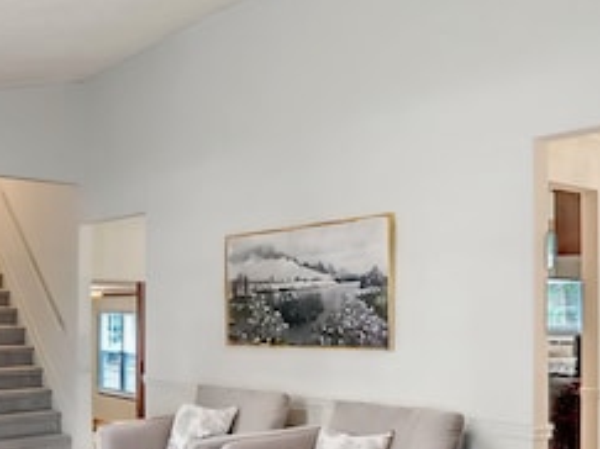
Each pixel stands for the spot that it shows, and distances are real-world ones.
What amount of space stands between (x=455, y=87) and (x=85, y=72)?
3743mm

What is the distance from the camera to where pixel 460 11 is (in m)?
3.83

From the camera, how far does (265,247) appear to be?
4.83 metres

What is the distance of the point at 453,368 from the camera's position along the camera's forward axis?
3704mm

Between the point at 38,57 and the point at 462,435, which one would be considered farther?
the point at 38,57

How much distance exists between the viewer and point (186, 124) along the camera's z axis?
5.67 meters

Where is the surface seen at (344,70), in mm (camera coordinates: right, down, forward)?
(250, -829, 4437)

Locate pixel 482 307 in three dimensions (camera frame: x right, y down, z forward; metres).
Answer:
(0.85, 0.39, 3.60)

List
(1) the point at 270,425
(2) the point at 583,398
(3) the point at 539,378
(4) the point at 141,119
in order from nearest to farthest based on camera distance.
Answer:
(3) the point at 539,378, (1) the point at 270,425, (2) the point at 583,398, (4) the point at 141,119

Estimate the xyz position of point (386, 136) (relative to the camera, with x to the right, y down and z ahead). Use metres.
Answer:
(0.45, -0.44, 4.15)

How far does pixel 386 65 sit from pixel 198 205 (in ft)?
6.10

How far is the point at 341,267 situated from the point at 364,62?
1100 millimetres

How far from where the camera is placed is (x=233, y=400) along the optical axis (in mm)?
4573

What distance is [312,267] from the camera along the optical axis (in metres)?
4.52

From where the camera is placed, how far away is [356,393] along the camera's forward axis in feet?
13.8

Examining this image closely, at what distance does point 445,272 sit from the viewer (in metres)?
3.79

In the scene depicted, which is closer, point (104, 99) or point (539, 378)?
point (539, 378)

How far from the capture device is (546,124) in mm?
3407

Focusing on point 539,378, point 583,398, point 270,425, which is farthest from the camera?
point 583,398

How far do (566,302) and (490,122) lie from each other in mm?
2150

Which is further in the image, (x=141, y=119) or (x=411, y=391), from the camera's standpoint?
(x=141, y=119)

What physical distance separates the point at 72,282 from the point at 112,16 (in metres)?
2.78

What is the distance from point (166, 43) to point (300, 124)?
1.74 meters
